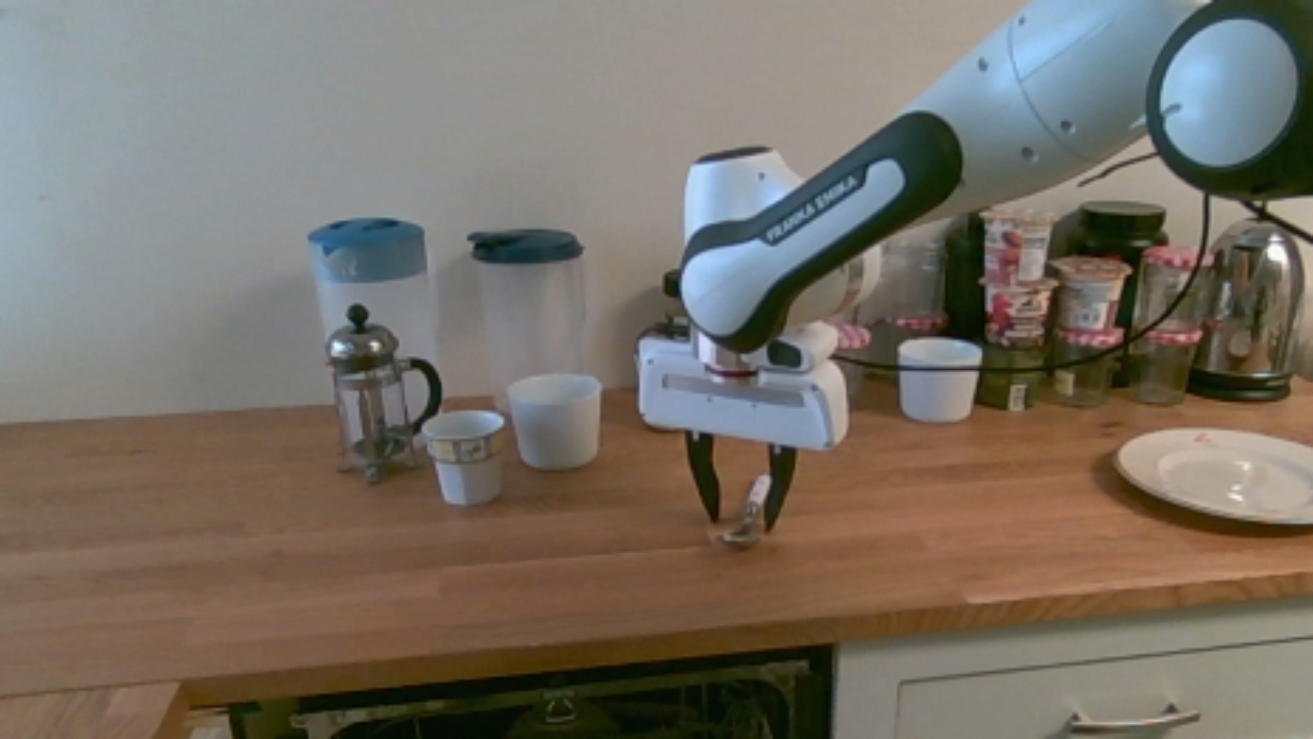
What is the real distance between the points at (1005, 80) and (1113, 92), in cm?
6.8
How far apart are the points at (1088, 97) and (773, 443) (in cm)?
44.3
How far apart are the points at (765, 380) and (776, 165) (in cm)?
18.2
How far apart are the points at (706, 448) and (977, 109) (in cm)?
45.1
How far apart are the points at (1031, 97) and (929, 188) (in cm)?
8.0
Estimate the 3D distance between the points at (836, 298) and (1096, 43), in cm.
28.8
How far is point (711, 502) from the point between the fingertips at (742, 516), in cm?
3.4
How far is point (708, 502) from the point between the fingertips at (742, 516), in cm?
3.6
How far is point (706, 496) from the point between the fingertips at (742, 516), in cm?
4.1
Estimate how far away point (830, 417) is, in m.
0.991
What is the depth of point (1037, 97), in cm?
68.7
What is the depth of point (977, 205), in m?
0.751
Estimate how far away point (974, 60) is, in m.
0.720
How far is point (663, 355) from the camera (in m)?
1.042
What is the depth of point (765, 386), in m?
1.011
